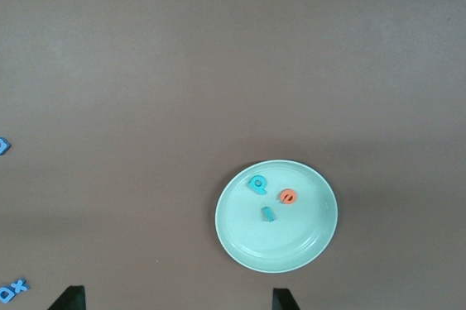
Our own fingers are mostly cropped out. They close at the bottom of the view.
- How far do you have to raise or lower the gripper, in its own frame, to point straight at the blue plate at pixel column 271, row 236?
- Move 83 millimetres down.
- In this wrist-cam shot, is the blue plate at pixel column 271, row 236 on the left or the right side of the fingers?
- Right, no doubt.
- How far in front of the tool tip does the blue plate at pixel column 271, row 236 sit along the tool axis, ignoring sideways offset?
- Approximately 379 millimetres.
